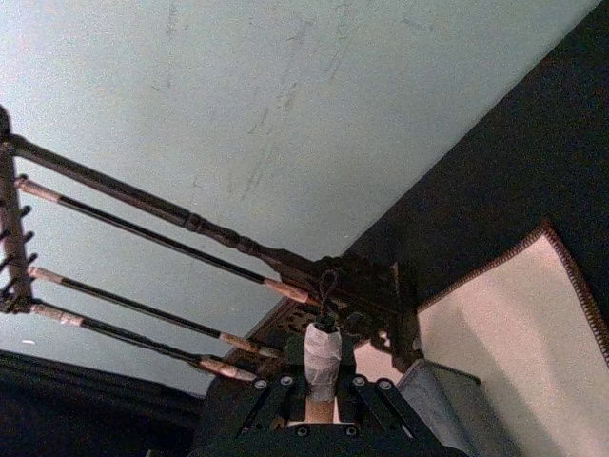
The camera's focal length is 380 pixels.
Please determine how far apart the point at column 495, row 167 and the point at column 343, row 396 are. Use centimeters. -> In the real scene, the point at column 495, row 167 and the point at column 343, row 396 are separated by 24.7 cm, point to point.
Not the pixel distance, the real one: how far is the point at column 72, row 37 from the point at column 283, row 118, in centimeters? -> The direct distance between the point at column 72, row 37 and the point at column 283, row 118 works out to 20.5 cm.
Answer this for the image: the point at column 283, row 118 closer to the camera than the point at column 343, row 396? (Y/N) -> N
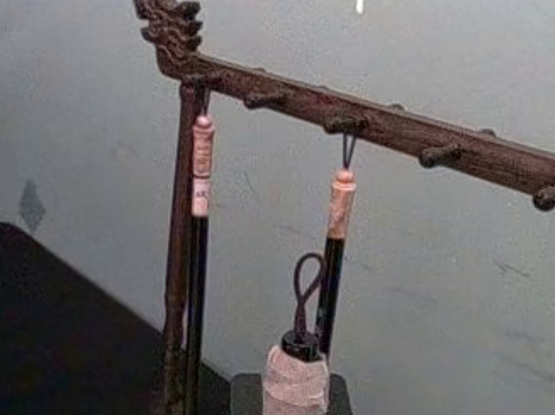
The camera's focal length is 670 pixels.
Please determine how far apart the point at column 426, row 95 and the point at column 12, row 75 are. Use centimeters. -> In the real scene, the point at column 426, row 95 and the point at column 12, row 75 are separated by 56.0 cm, point to point.
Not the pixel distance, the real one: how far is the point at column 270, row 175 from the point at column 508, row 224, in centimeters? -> The direct distance between the point at column 270, row 175 and the point at column 508, row 224 works out to 19.6 cm.
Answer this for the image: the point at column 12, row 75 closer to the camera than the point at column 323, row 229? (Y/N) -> N
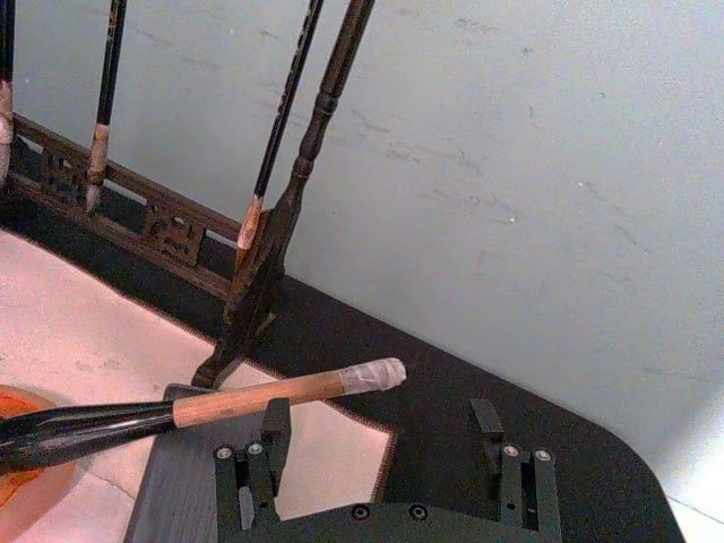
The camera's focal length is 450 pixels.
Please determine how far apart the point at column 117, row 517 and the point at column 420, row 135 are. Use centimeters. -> In the real scene, the point at column 117, row 517 and the point at column 420, row 135 are separated by 35.8 cm, point to point.
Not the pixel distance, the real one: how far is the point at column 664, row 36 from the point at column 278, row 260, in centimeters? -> The direct distance between the point at column 664, row 36 and the point at column 278, row 260 works out to 33.3 cm.
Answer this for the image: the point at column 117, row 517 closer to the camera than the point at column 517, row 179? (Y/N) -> Y
